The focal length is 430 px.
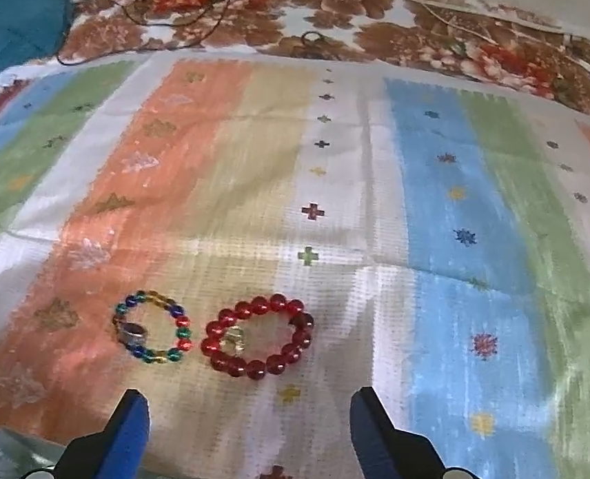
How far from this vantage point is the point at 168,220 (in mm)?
366

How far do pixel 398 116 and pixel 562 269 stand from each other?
10.86 inches

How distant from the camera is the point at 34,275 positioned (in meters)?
0.32

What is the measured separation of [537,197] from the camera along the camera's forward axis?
42.2cm

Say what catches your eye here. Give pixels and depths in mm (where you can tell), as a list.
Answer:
- red bead bracelet (257, 335)
- striped cloth (471, 287): 320 mm

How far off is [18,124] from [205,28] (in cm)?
38.1

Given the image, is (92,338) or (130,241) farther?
(130,241)

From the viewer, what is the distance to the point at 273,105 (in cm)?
51.6

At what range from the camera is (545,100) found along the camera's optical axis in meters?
0.61

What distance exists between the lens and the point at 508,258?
35.0 cm

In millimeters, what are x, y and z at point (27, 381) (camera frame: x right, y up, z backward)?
(-189, -96, -245)

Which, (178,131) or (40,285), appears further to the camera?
(178,131)

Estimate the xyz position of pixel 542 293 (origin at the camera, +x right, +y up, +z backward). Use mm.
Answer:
(217, -40, -322)

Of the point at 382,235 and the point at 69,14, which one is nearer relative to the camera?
the point at 382,235

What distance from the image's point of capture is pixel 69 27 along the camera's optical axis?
29.65 inches

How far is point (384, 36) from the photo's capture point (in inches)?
27.51

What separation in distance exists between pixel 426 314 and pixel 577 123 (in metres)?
0.54

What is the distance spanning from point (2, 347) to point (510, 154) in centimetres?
57.4
